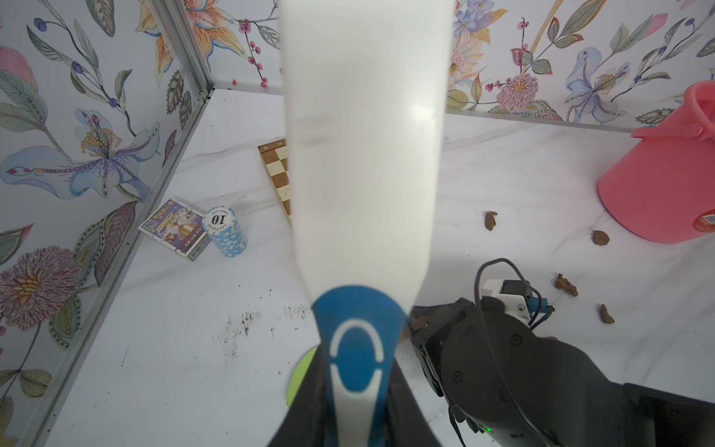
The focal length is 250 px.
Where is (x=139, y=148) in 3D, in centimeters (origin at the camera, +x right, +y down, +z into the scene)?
(-36.8, -11.1, 43.0)

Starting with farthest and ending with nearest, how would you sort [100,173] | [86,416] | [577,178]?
[577,178] > [100,173] > [86,416]

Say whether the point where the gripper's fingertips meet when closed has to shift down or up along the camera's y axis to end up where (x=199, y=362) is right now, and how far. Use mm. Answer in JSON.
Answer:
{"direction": "down", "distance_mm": 112}

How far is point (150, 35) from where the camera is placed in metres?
0.438

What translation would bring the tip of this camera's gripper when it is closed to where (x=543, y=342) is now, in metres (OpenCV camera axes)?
(0.115, 0.020, 0.057)

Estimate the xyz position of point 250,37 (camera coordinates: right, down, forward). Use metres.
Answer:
(-0.206, -0.337, 0.499)

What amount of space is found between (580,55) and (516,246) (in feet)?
1.396

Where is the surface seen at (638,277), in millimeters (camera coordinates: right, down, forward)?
(469, 93, 414)

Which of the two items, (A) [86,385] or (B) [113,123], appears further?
(B) [113,123]

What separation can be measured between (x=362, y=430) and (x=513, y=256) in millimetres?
436

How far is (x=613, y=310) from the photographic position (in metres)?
0.383

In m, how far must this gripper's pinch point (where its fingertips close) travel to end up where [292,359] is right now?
0.254

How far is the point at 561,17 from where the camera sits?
470mm

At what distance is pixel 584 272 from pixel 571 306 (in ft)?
0.228

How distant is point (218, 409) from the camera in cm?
28.0

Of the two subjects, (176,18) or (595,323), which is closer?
(595,323)

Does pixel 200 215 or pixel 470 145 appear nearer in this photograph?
pixel 200 215

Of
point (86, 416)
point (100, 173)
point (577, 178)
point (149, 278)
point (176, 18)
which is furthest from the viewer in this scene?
point (577, 178)

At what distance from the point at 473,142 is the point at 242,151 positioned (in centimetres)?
46.6

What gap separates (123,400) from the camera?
0.907ft

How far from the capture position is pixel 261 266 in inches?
14.15

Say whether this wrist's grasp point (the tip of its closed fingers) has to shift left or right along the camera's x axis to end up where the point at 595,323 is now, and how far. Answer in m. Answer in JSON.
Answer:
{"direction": "right", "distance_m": 0.357}

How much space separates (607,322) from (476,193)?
25.6 centimetres

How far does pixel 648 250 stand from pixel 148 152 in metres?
0.901

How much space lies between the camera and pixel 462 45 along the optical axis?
0.510 m

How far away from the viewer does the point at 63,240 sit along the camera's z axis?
0.323m

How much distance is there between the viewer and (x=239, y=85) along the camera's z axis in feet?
1.881
